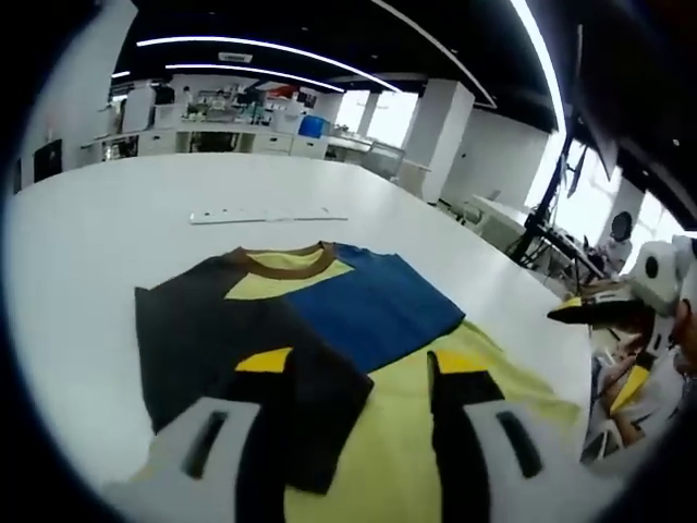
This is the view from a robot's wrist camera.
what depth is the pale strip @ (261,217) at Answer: The range from the camera to the pale strip @ (261,217) is 35.9 centimetres.
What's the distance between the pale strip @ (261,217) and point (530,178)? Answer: The distance separating the pale strip @ (261,217) and point (530,178) is roughly 497.2 centimetres.
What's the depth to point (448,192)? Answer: The distance between the camera and point (448,192) comes out to 488.1 centimetres.
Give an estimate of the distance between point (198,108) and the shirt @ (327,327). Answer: Point (198,108) and the shirt @ (327,327) sit about 525.2 centimetres from each other.
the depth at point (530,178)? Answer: The picture puts point (530,178) at a depth of 344.8 centimetres.
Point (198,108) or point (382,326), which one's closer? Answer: Of point (198,108) and point (382,326), the one nearer the lens is point (382,326).
